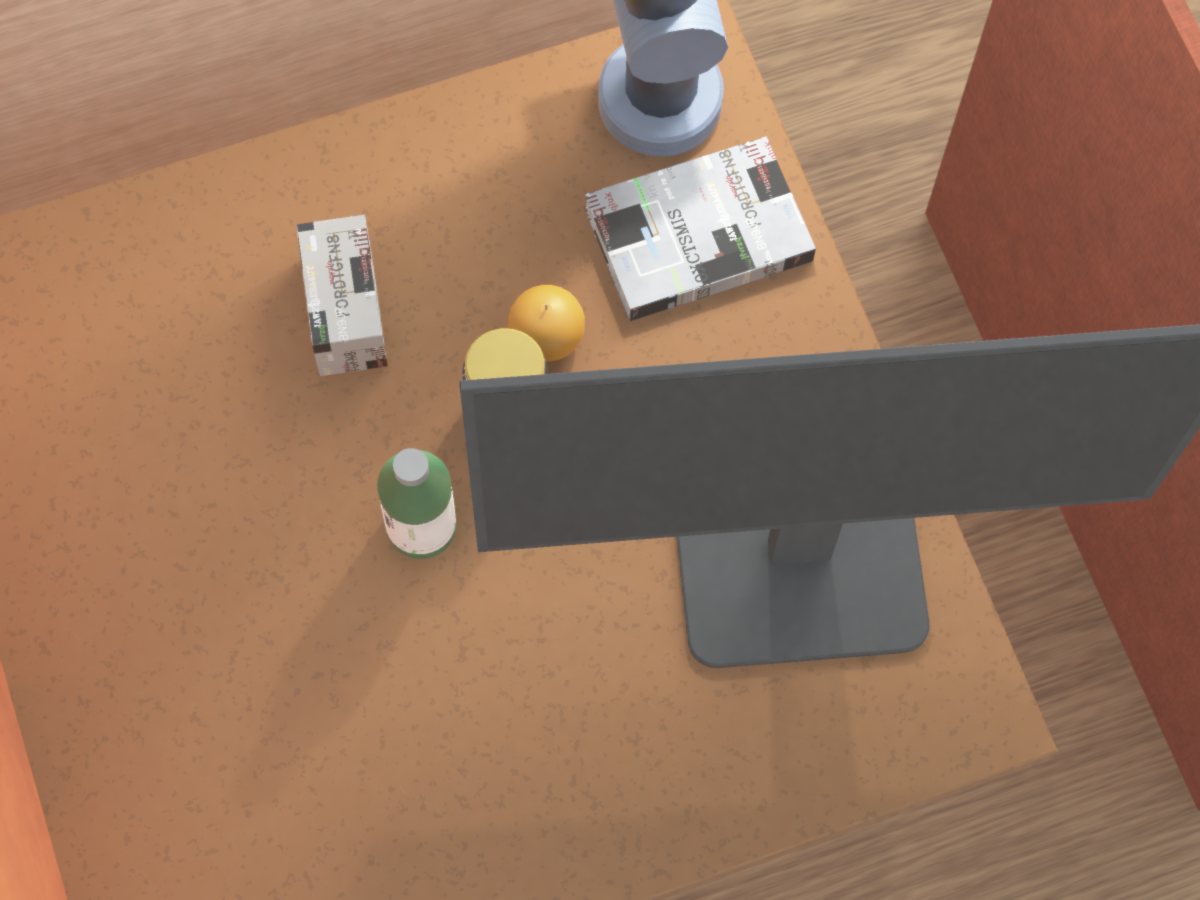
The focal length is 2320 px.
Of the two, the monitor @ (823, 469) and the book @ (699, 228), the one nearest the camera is the monitor.
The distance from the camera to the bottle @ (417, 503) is 6.6 feet.
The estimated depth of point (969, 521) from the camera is 9.6 feet.
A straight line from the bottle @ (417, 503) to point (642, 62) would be 1.5 feet long.
